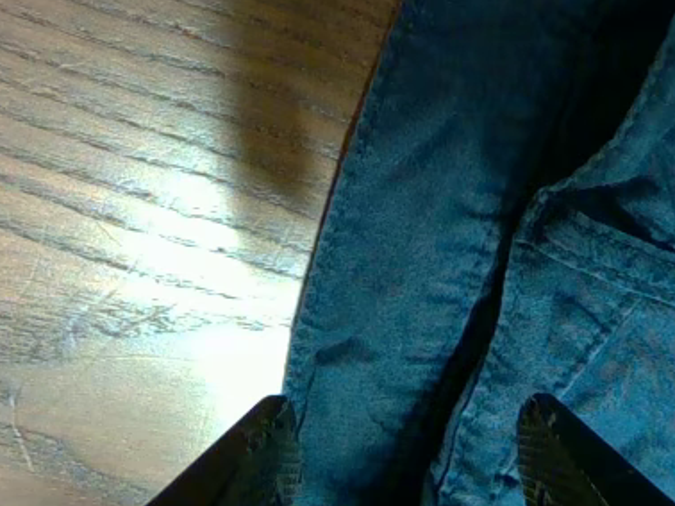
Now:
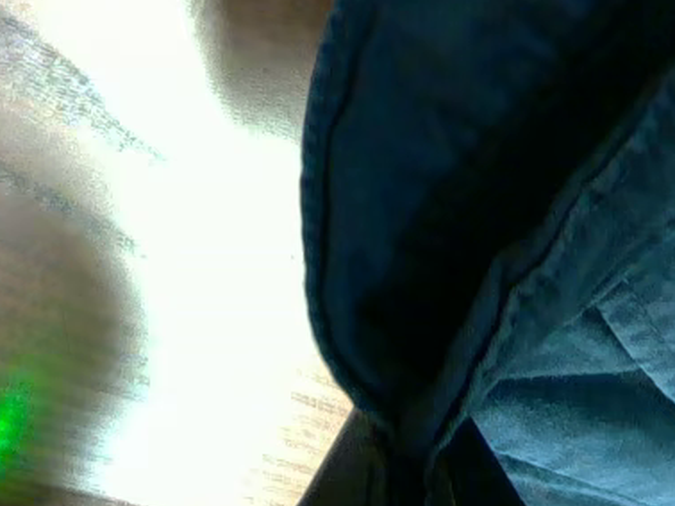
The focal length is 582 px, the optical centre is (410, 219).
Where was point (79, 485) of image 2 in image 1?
out of view
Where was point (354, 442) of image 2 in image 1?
on the gripper
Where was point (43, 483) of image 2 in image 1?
out of view
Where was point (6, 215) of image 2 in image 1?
out of view
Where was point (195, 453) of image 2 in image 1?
out of view
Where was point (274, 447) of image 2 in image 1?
out of view
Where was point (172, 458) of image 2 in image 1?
out of view
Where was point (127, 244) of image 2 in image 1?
out of view
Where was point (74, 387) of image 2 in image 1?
out of view
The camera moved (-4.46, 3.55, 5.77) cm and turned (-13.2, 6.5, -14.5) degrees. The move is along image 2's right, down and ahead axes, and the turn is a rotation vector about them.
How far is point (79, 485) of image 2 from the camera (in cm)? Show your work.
Same point in image 1: out of view, so can't triangulate
Depth ≈ 14.4 cm
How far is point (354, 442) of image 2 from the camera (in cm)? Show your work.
Same point in image 1: it moves with the camera, so can't triangulate
Depth ≈ 7.4 cm
